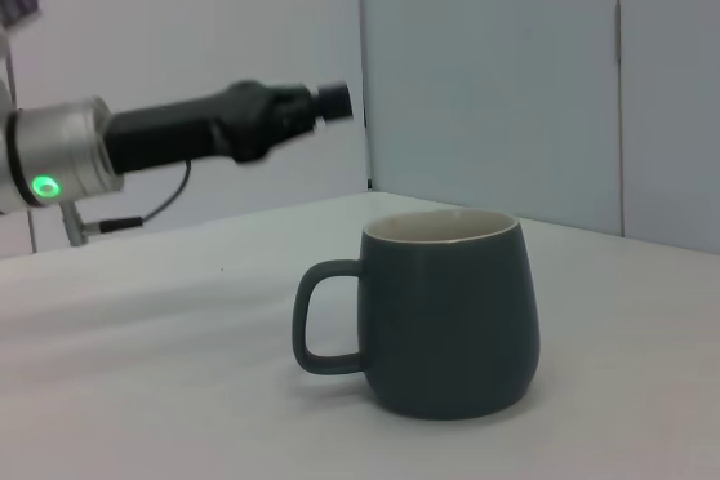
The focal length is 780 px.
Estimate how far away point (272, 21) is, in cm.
89.7
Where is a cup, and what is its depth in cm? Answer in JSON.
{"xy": [449, 330], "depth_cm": 37.0}
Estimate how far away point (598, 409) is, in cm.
37.4
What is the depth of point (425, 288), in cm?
37.2
